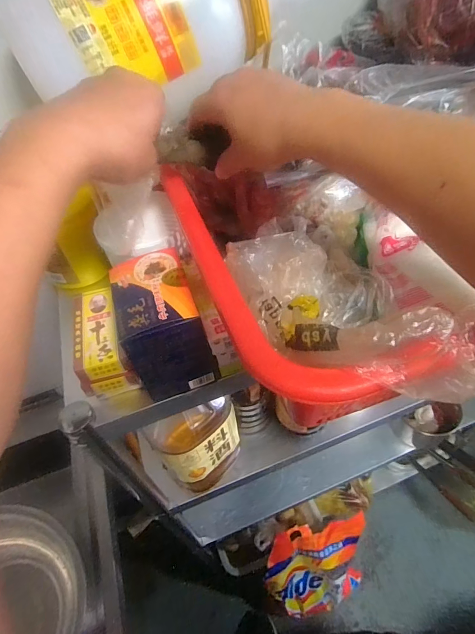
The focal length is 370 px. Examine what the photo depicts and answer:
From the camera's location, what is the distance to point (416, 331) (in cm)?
19.5

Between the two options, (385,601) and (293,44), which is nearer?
(293,44)

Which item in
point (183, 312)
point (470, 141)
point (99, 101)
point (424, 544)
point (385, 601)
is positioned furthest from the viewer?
point (424, 544)

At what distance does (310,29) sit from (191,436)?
26.52 inches

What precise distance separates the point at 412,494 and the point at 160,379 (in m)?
1.491

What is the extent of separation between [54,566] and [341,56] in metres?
0.940

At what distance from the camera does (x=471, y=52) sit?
0.410 metres

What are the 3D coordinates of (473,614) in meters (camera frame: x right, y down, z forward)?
(0.815, 1.029, 1.266)

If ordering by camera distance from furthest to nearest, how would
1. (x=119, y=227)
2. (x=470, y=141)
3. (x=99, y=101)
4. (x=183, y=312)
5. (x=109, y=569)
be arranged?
(x=109, y=569) > (x=119, y=227) > (x=183, y=312) > (x=99, y=101) > (x=470, y=141)

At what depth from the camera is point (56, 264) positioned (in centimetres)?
54.3

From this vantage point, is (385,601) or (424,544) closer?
(385,601)

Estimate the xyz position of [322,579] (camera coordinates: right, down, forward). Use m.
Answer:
(0.269, 0.828, 1.156)

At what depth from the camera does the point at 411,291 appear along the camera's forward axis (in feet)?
1.081

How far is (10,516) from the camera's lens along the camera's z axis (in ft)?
2.102

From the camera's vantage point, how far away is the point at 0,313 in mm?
195

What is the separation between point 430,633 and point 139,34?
5.836 feet

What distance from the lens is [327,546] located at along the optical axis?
110.8 centimetres

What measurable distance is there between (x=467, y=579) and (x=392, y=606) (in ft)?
0.980

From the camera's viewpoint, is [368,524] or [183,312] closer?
[183,312]

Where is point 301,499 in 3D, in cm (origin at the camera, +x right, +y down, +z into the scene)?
(18.5, 52.9, 106.1)

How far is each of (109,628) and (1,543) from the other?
237 millimetres

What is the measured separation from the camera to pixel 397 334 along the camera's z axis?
198 millimetres

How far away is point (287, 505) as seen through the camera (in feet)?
3.438
